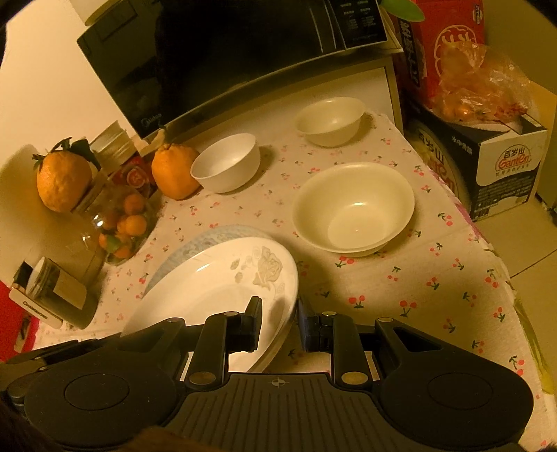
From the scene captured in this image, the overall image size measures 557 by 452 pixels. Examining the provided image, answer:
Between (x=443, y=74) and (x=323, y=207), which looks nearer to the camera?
(x=323, y=207)

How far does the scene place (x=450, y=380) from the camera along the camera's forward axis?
48 millimetres

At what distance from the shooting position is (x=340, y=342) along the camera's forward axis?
74 millimetres

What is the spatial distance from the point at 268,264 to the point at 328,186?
0.404ft

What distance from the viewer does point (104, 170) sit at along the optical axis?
0.370 m

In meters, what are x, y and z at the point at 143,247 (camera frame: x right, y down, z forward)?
(-0.218, 0.012, 0.377)

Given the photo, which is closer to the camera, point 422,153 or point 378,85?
point 378,85

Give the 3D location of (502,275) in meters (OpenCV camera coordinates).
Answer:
(0.192, 0.030, 0.161)

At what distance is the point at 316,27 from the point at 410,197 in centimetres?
27.9

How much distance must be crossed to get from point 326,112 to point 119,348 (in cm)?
41.8

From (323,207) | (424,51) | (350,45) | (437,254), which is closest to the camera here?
(437,254)

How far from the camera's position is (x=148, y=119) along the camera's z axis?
0.356 metres

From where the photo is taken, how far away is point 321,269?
0.790 ft

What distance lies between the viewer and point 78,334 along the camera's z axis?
316 mm

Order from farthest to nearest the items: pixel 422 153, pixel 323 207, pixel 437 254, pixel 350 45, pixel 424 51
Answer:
1. pixel 422 153
2. pixel 424 51
3. pixel 350 45
4. pixel 323 207
5. pixel 437 254

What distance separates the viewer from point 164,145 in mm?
378

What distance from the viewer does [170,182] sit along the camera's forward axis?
383 mm

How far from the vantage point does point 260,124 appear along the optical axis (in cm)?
43.4

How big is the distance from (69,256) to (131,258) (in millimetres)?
126

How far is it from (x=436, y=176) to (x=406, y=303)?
162mm

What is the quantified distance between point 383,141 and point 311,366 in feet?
0.989

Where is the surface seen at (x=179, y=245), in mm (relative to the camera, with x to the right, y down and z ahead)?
(-142, 8, 349)

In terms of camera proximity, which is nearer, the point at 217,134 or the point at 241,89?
the point at 241,89
